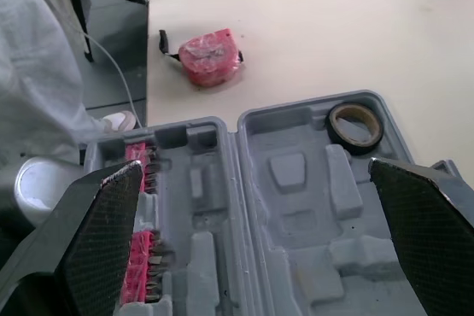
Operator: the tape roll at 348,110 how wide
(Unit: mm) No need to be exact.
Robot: 44 mm
